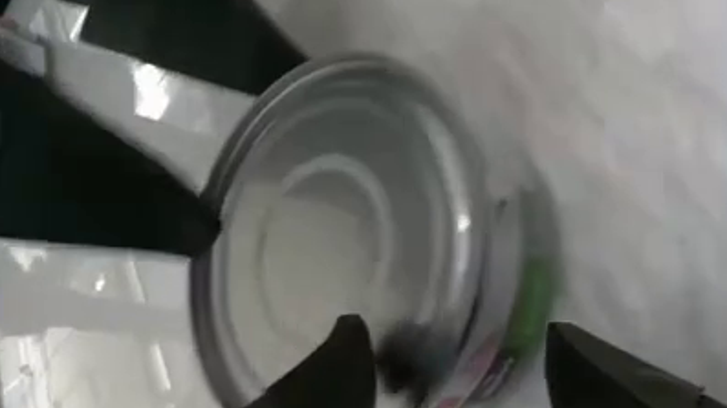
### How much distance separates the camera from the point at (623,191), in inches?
4.6 inches

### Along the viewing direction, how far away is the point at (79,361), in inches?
10.6 inches

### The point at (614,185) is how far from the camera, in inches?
4.7 inches

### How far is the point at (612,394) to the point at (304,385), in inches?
1.8 inches

